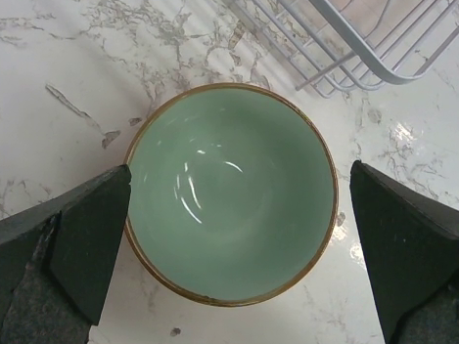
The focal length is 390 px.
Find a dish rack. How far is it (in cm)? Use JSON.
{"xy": [367, 26], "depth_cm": 34.4}
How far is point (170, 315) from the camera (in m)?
0.256
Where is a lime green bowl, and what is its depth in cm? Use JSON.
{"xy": [234, 202], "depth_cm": 24.7}
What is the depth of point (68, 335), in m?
0.098
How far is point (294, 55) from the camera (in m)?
0.316
